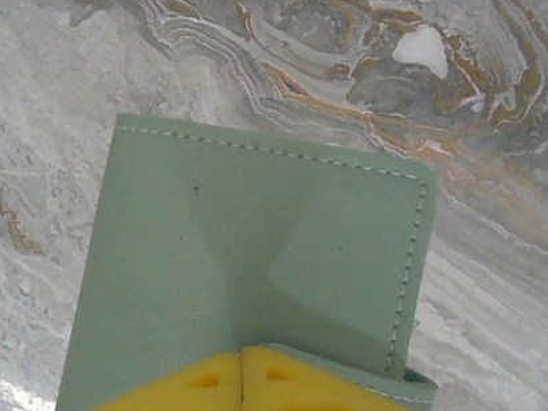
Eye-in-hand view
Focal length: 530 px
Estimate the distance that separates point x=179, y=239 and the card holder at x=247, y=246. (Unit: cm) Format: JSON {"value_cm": 1.5}
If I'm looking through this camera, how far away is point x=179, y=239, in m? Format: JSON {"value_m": 0.109}
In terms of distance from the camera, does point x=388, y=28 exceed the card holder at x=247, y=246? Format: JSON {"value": true}
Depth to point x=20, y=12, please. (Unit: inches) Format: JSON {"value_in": 7.7}
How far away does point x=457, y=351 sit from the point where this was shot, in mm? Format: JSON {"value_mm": 197}
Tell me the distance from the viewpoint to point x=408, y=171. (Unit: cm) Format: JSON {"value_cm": 10.4}
